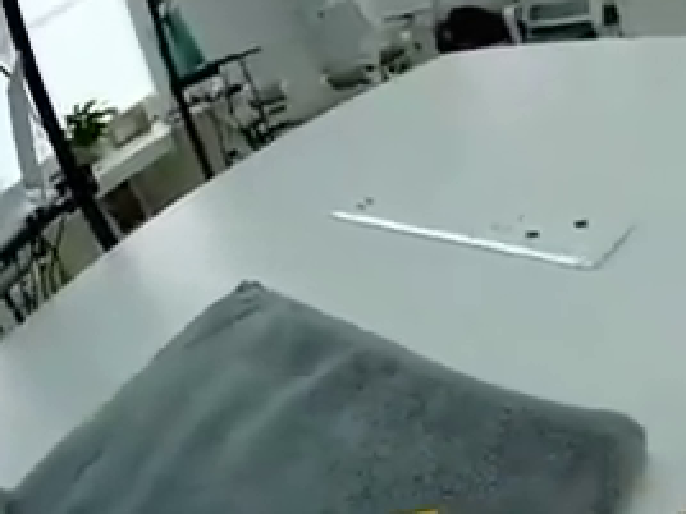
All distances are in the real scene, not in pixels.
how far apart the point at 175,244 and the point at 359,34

It comes to 312.4 cm.

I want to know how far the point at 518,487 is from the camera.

Close to 19.4 cm.

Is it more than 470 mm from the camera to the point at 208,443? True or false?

False.

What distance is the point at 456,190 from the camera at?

46.0 cm, roughly.

